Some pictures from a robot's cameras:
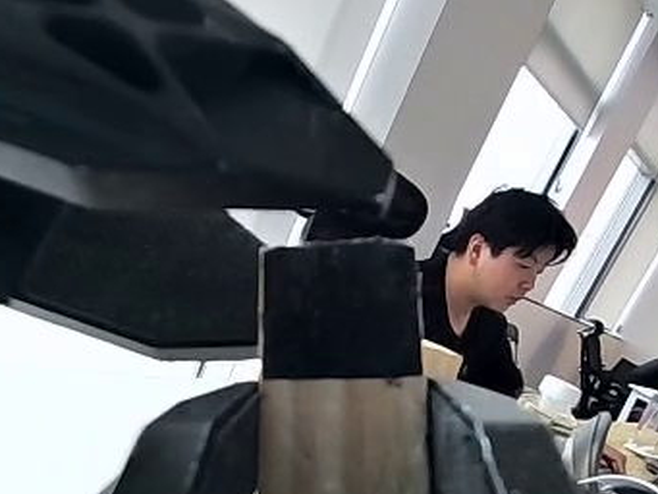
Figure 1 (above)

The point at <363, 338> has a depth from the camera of 3.8 inches.
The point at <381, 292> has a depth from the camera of 4.0 inches.
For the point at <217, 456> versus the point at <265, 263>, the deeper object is the point at <265, 263>.
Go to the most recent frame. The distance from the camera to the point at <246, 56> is 3.0 inches.
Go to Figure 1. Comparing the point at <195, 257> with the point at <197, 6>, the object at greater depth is the point at <195, 257>.
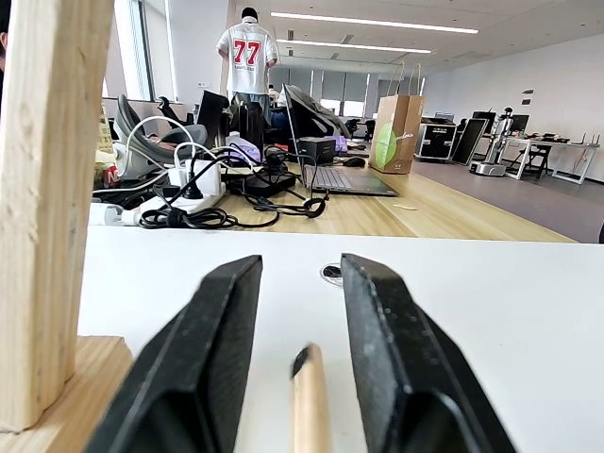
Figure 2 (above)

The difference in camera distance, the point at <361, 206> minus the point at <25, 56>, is 21.4 inches.
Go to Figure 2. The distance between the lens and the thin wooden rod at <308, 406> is 7.1 inches.
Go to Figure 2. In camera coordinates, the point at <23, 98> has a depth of 4.1 inches.
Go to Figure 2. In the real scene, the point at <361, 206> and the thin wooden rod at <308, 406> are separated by 20.3 inches, point to point.
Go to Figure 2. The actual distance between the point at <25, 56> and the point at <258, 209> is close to 18.5 inches.
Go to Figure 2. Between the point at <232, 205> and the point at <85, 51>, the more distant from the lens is the point at <232, 205>.
